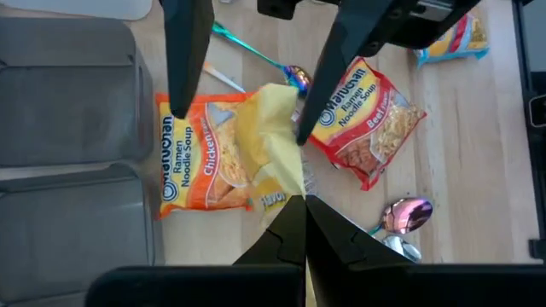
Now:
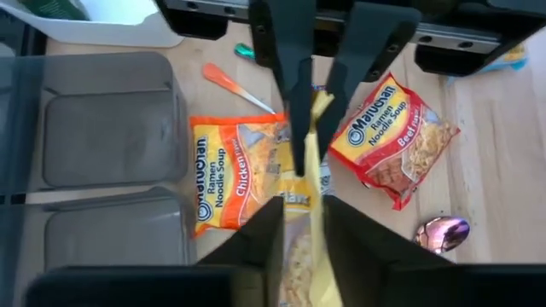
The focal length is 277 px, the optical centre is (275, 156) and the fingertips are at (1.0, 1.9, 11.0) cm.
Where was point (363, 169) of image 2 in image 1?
[333, 150]
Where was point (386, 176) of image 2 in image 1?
[355, 156]
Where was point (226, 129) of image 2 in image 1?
[194, 107]
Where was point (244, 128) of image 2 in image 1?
[213, 106]
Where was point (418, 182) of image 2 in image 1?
[386, 164]
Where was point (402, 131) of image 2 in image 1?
[371, 113]
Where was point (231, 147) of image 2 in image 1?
[199, 125]
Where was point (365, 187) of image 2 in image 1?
[334, 167]
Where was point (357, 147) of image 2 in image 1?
[328, 128]
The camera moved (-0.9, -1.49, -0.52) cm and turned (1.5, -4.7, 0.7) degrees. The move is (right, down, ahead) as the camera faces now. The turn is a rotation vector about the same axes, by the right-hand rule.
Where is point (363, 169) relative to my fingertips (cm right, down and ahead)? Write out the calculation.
In image 1: (333, 150)
Lens distortion: small
Corrected for the turn = (333, 150) rotated by (-1.5, 4.7, -0.7) degrees = (357, 156)
Disparity in y = 156 - 169 = -13 px
Pixels from centre = 156 - 156 = 0 px
Depth = (focal length · move down - pixels from centre · move ahead) / disparity = (277 · (-1.49) - 0 · (-0.52)) / (-13) = (-412.73 - 0) / (-13) = -412.73 / (-13) = 31.7 cm
Right of the camera = (x - centre x) · depth / focal length = (363 - 275) · 31.7 / 277 = 10.1 cm
Down from the camera = (y - centre y) · depth / focal length = (169 - 156) · 31.7 / 277 = 1.5 cm
From the fingertips = (right, down, depth) - fingertips = (10.1, 1.5, 31.7) - (1.0, 1.9, 11.0) = (9.1, -0.4, 20.7) cm
Between the fingers? no
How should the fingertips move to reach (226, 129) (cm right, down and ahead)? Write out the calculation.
In image 1: (194, 107)
Lens distortion: small
Corrected for the turn = (194, 107) rotated by (-1.5, 4.7, -0.7) degrees = (218, 116)
Disparity in y = 116 - 129 = -13 px
Pixels from centre = 116 - 156 = -40 px
Depth = (focal length · move down - pixels from centre · move ahead) / disparity = (277 · (-1.49) - (-40) · (-0.52)) / (-13) = (-412.73 - 20.8) / (-13) = -433.53 / (-13) = 33.3 cm
Right of the camera = (x - centre x) · depth / focal length = (226 - 275) · 33.3 / 277 = -5.9 cm
Down from the camera = (y - centre y) · depth / focal length = (129 - 156) · 33.3 / 277 = -3.2 cm
From the fingertips = (right, down, depth) - fingertips = (-5.9, -3.2, 33.3) - (1.0, 1.9, 11.0) = (-6.9, -5.1, 22.3) cm
Between the fingers? no
